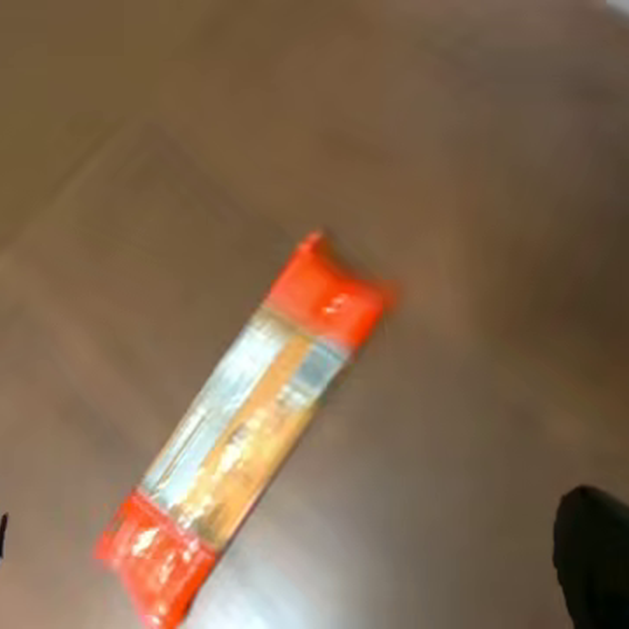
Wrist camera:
1. Tell me whether the orange pack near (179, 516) is left or right of the end effector.
[A] right
[B] left
[B] left
2. Is the orange pack beyond where the jaws end up after a 30 cm advance along their pointing direction?
[A] Yes
[B] No
[B] No
3. How should the TCP move vertically in its camera image, up or down, to point straight at the orange pack?
[A] up
[B] down
[B] down
